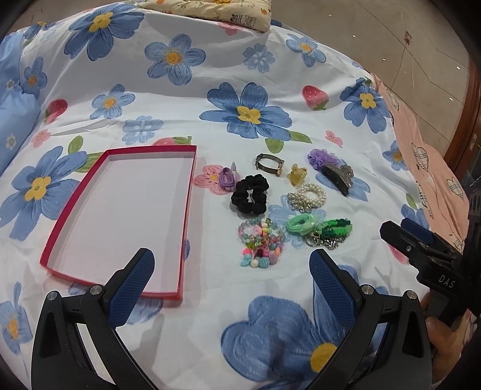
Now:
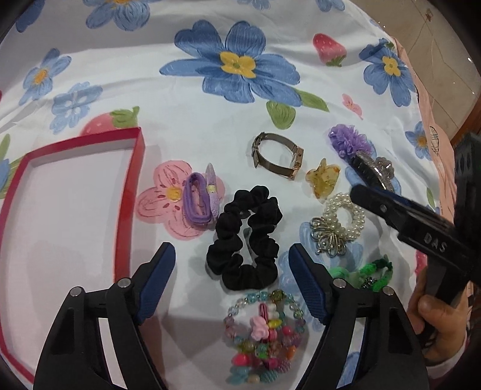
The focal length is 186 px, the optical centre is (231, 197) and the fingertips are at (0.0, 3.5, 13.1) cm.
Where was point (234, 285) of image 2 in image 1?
[243, 209]
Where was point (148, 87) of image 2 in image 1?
[194, 126]
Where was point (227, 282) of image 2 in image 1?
[240, 207]
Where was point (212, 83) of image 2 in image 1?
[233, 127]
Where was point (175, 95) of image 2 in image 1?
[211, 132]
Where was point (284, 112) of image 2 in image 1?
[276, 143]
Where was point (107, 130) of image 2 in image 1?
[173, 145]
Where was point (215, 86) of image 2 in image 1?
[234, 129]
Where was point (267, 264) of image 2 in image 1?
[260, 201]
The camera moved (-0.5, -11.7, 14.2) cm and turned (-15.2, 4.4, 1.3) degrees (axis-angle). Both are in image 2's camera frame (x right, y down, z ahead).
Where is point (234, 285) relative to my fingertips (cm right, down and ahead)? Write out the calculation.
In image 1: (243, 209)
Lens distortion: small
Corrected for the turn = (243, 209) rotated by (15.2, -4.4, -1.3) degrees = (228, 159)
Parallax in y = 159 − 285 = -126 px
Pixels from centre = 159 − 197 = -38 px
Depth = (focal length × move down − pixels from centre × move ahead) / parallax = (186 × (-11.7) − (-38) × 14.2) / (-126) = (-2176.2 − (-539.6)) / (-126) = -1636.6 / (-126) = 13.0 cm
Right of the camera ≈ 0.2 cm
Down from the camera ≈ 6.7 cm
Offset = (right, down, depth) − fingertips = (0.2, 6.7, 13.0) − (0.0, 3.5, 13.1) = (0.2, 3.2, -0.1) cm
Is that point where the fingertips would close? no
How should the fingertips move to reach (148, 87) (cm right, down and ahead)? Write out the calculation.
In image 1: (194, 126)
Lens distortion: too large to triangulate
Depth by eye ≈ 22.3 cm
Right of the camera ≈ -12.5 cm
Down from the camera ≈ -16.5 cm
Offset = (right, down, depth) − fingertips = (-12.5, -16.5, 22.3) − (0.0, 3.5, 13.1) = (-12.5, -20.0, 9.2) cm
Is that point where the fingertips would close? no
